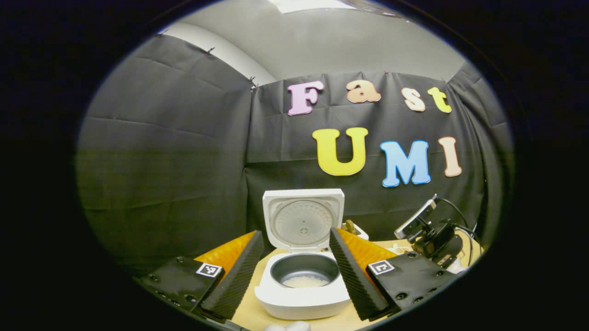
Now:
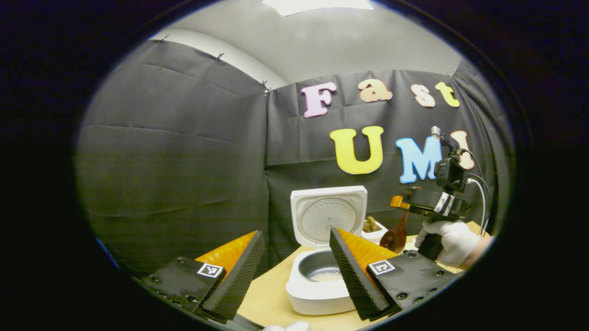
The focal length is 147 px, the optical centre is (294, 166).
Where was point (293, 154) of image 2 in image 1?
[273, 152]
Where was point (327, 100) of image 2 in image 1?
[313, 99]
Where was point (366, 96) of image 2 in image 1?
[353, 96]
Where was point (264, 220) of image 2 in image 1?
[242, 219]
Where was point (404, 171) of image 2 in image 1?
[387, 174]
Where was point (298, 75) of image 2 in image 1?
[287, 72]
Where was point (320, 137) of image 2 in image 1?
[302, 136]
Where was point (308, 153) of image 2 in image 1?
[289, 152]
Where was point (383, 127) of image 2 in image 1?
[368, 129]
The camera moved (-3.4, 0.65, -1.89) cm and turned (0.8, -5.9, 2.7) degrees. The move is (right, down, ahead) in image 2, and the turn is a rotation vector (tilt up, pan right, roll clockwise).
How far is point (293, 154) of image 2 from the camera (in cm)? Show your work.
Same point in image 1: (273, 152)
Lens distortion: small
With the camera's turn undone = (273, 152) rotated by (-0.8, 5.9, -2.7) degrees = (288, 155)
Disparity in x = 288 - 293 = -5 px, too small to triangulate
Depth by eye ~ 109.5 cm
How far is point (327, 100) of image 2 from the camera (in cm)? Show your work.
Same point in image 1: (313, 99)
Lens distortion: too large to triangulate
Depth by eye ~ 103.0 cm
